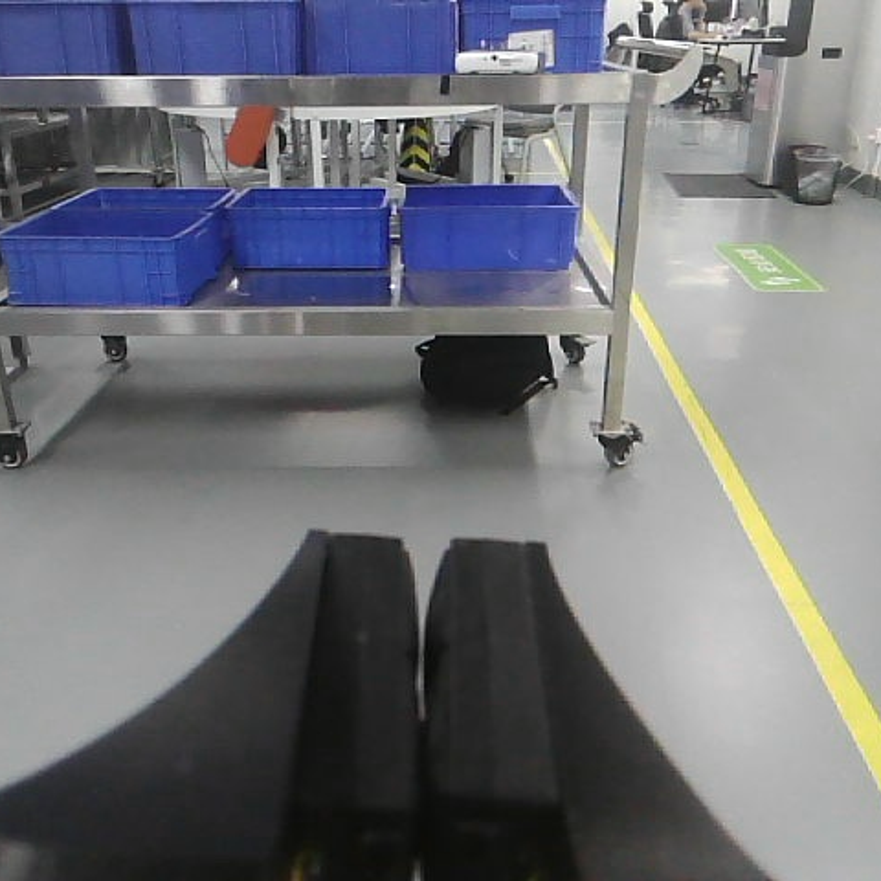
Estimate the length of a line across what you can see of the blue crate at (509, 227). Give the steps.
Real size ≈ 42.9 cm
Endpoints: (402, 227), (575, 227)
Size in pixels = 575 - 402 = 173 px
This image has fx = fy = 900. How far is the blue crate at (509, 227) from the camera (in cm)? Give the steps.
Depth = focal length * real size / size in pixels = 900 * 42.9 / 173 = 223.2 cm
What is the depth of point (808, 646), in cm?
151.7
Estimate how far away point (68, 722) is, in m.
1.369
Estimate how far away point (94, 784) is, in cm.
6.5
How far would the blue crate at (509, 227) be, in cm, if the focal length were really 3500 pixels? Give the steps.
Depth = focal length * real size / size in pixels = 3500 * 42.9 / 173 = 867.9 cm
